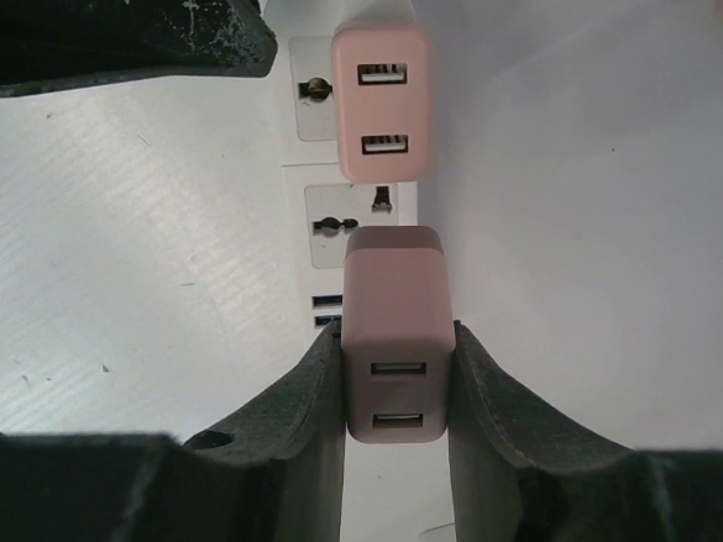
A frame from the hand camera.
depth margin pixel column 109, row 425 over pixel column 46, row 169 ... 6.0 cm
camera range to pixel column 134, row 469 ... 3.4 cm
pixel column 551, row 384 distance to camera ... 27.6 cm
closer to camera (pixel column 425, row 480 vs pixel column 591, row 277) ... pixel column 591, row 277
pixel column 286, row 309 z distance from camera ... 25.2 cm
